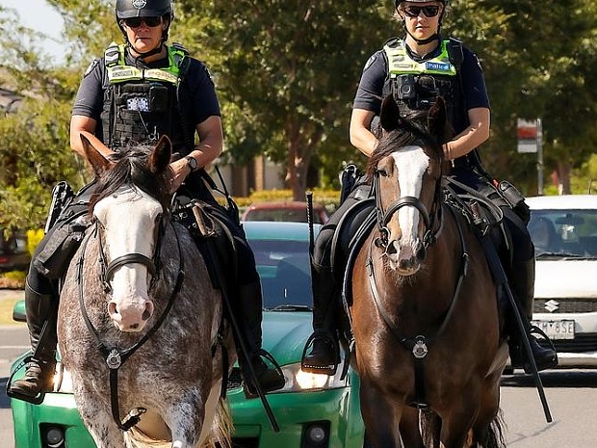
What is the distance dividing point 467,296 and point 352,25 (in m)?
24.4

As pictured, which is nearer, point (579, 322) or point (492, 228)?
point (492, 228)

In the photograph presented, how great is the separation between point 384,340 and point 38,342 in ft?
5.78

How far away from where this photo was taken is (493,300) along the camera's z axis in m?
8.76

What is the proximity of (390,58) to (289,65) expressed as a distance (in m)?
25.0

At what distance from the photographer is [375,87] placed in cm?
915

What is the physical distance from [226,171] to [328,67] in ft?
153

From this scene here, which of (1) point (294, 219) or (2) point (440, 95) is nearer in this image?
(2) point (440, 95)

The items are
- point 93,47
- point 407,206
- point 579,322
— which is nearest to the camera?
point 407,206

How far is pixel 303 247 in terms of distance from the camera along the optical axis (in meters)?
11.0

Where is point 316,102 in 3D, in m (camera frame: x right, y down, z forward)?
(0.35, -2.39, 33.63)

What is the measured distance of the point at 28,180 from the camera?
1222 inches

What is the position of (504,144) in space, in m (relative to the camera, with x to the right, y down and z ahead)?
(4.84, -1.86, 40.06)

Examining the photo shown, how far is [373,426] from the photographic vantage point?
829cm

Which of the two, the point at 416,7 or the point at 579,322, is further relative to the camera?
the point at 579,322

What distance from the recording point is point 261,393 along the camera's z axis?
8607 millimetres

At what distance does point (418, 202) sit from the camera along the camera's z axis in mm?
7794

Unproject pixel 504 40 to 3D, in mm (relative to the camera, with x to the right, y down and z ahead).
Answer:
(4141, -3686, 34296)

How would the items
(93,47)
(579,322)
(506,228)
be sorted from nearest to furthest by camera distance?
(506,228), (579,322), (93,47)

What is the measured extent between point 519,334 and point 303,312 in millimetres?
1795

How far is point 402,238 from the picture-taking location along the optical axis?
7659 millimetres

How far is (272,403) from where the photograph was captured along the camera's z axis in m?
9.18

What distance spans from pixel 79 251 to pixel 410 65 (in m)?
2.13
